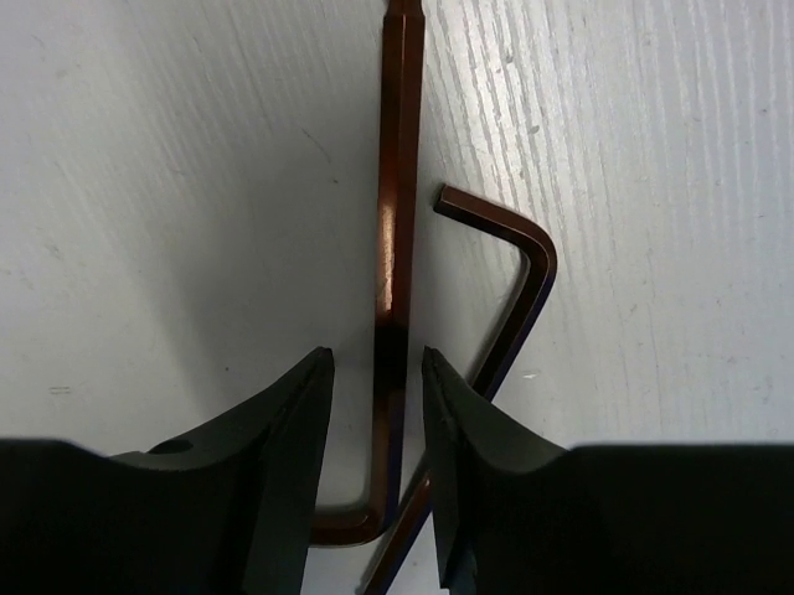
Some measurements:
how far till the fingertips are even with the long key at (395, 223)
Round it.
=> 2 cm.
Measure the sideways offset of the bent key at (537, 274) from the jaws. Round it.
=> Right by 5 cm.
I want to know how far the bent key at (537, 274) is from the camera. Round it.
=> 14 cm.
